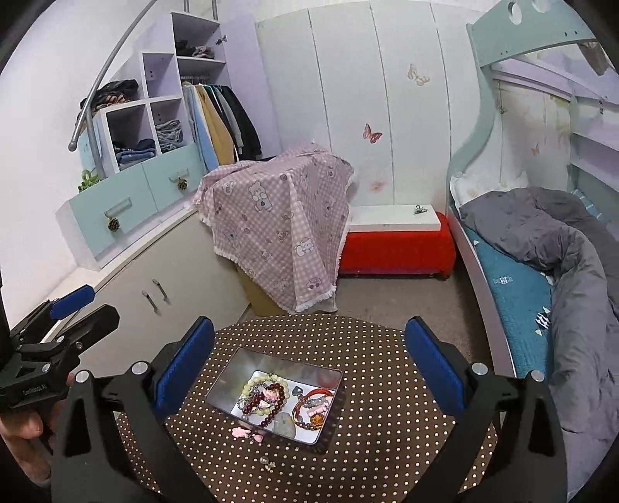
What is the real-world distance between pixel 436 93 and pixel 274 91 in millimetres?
1039

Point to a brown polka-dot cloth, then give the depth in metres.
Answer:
(387, 406), 0.243 metres

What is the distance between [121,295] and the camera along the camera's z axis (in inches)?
24.97

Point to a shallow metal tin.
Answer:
[226,378]

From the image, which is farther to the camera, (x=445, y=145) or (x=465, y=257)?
(x=445, y=145)

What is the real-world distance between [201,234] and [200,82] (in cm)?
110.8

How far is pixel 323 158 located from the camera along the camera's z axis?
1.201 m

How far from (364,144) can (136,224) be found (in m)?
1.344

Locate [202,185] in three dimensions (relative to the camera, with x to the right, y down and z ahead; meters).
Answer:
(-0.499, -0.316, 1.022)

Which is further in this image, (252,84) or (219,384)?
(252,84)

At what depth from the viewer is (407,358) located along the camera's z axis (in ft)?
0.964

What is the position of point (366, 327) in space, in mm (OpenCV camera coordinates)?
(92, 119, 361)

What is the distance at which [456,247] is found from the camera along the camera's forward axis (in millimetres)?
1285

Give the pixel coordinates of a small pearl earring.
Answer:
(267, 462)

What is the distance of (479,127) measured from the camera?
3.442 feet

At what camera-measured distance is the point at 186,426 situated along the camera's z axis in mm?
243

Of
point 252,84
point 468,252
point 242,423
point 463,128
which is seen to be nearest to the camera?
point 242,423

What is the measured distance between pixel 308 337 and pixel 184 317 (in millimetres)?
790

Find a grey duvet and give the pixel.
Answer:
(542, 231)

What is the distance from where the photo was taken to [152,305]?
75.9 centimetres

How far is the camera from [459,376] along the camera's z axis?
6.0 centimetres
